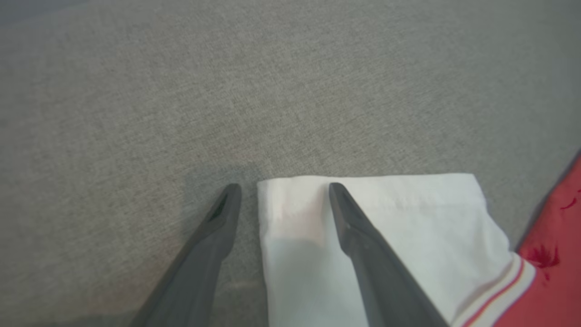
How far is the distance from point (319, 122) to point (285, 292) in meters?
0.085

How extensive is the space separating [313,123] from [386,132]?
4.6 cm

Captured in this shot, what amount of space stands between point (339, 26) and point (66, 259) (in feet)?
0.643

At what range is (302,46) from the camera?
14.3cm

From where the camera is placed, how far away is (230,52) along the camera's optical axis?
0.130 m

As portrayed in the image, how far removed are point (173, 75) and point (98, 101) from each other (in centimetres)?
3.7

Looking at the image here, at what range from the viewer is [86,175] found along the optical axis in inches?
3.65

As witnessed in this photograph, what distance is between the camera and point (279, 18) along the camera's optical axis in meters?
0.148

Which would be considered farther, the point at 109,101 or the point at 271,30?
the point at 271,30

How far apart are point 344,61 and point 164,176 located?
125mm

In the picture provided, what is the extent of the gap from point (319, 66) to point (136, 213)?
4.91 inches

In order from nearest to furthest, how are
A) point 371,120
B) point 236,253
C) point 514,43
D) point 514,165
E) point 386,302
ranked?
point 386,302, point 236,253, point 371,120, point 514,165, point 514,43

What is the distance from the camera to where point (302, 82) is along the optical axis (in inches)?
5.23

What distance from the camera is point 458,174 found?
12.9cm

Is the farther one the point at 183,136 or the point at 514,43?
the point at 514,43

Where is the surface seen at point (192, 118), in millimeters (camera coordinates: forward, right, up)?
(111, -48, 20)

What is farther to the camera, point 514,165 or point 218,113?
point 514,165

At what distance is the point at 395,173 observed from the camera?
0.128m

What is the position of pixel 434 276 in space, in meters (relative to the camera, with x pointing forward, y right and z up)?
(0.106, 0.069, -0.056)

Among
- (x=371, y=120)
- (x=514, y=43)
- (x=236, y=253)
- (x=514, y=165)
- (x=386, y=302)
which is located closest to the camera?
(x=386, y=302)

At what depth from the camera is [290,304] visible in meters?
0.093

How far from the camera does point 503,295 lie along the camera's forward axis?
108mm

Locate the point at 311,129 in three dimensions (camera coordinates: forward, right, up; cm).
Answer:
(12.4, 1.2, 1.6)
